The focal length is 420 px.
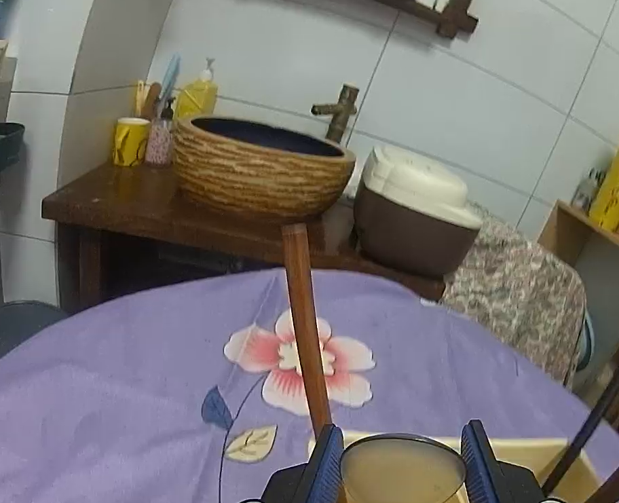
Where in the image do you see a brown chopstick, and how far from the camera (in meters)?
(309, 347), 0.133 meters

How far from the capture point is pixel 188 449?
0.950ft

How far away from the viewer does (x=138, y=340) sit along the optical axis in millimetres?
390

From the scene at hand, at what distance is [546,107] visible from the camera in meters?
1.058

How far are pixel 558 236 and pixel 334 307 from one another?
103.0 cm

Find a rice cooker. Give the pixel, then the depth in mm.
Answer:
(415,218), 677 mm

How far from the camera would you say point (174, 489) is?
0.829 feet

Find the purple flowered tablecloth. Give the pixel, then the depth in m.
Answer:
(96, 415), 0.292 m

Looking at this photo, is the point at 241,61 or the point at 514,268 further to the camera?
the point at 241,61

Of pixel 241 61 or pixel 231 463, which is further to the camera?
pixel 241 61

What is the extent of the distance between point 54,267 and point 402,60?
97.1 cm

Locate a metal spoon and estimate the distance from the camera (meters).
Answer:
(402,473), 0.106 meters

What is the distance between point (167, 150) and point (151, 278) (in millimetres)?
306

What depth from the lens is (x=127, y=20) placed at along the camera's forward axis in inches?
30.01

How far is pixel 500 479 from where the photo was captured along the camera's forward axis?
7.5 cm

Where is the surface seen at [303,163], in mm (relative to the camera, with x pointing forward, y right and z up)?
(715, -14, 152)

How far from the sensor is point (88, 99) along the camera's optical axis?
0.745 metres

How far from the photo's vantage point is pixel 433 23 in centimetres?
96.6

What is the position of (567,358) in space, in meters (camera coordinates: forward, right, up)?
(0.832, 0.611, -0.241)

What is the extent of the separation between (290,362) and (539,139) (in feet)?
3.548

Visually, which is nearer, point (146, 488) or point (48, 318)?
point (146, 488)

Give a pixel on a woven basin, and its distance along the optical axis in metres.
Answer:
(263, 170), 0.703 metres
